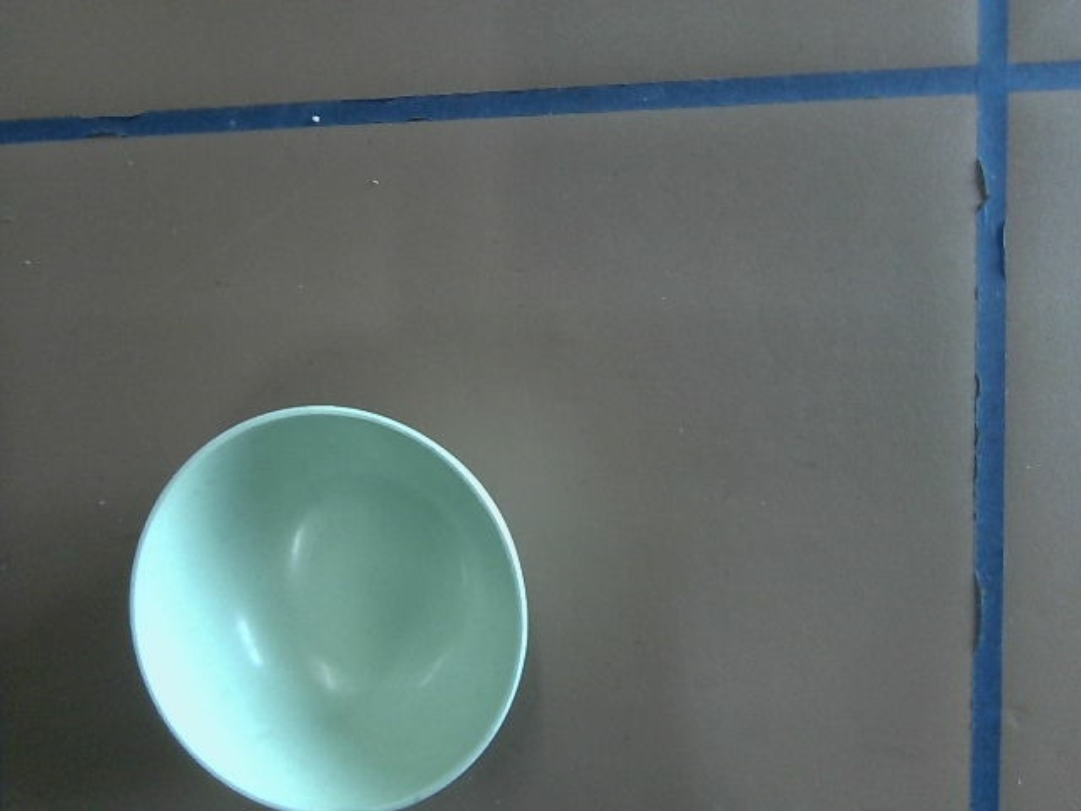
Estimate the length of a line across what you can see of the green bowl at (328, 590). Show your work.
True size ≈ 13.6 cm
Opposite edges: (130, 609), (526, 609)
Size in pixels = 526 - 130 = 396 px
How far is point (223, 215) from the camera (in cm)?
31.6
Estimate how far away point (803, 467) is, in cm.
29.1
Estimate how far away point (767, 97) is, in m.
0.29
